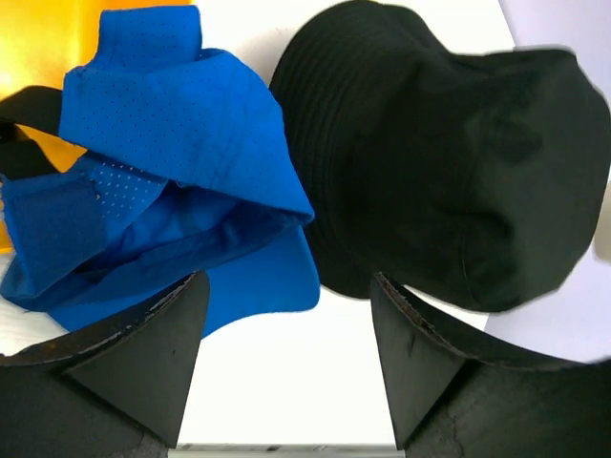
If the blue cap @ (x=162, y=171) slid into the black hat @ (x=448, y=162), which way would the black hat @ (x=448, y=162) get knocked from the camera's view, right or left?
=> right
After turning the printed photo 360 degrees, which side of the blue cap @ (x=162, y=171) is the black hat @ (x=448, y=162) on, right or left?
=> right
